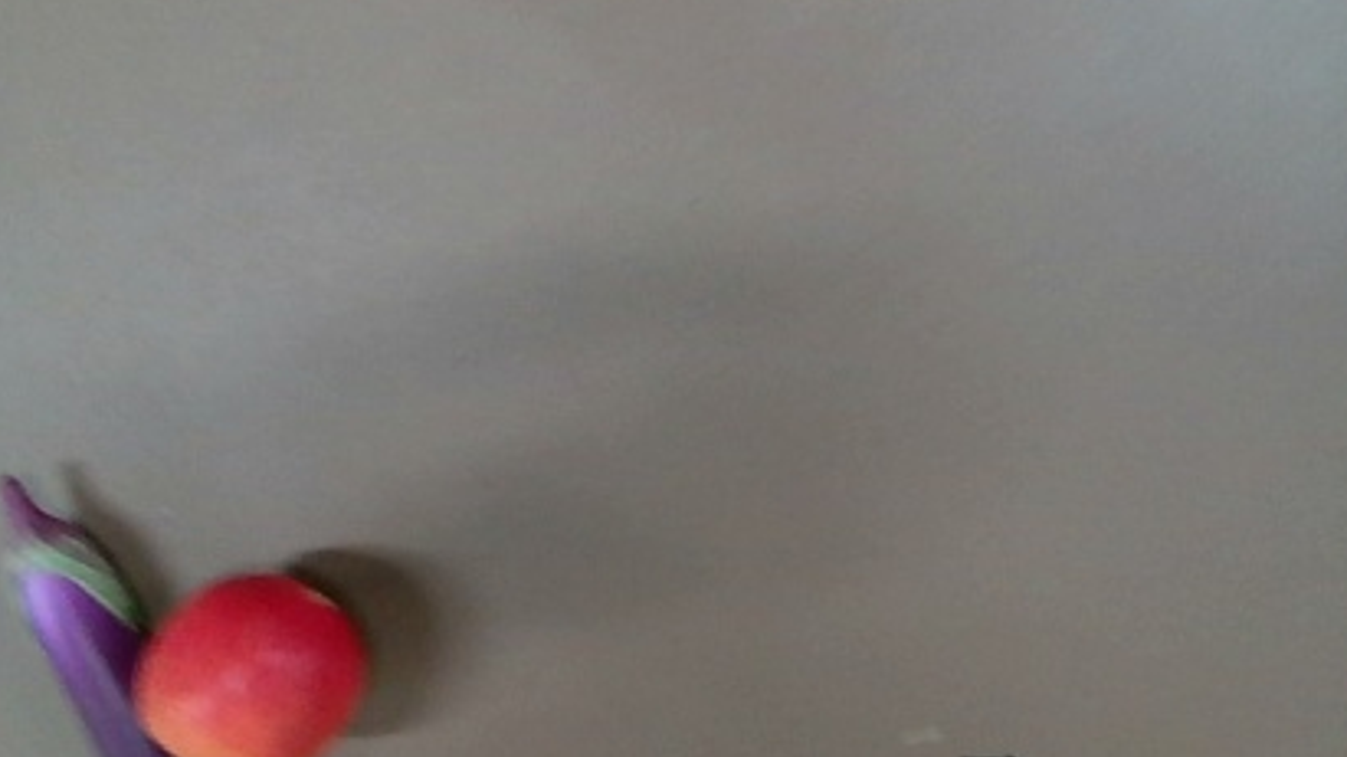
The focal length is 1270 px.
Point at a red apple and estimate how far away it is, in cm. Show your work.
Location: (250, 679)
Opposite edges: (174, 616), (330, 741)
Size in the image = √((330 - 174)² + (741 - 616)²) = 200 px
Physical size ≈ 7.5 cm
Distance = focal length · physical size / size in the image = 1270 · 7.5 / 200 = 47.6 cm
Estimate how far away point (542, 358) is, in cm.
48.3
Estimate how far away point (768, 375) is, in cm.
46.5
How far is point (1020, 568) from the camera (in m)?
0.455
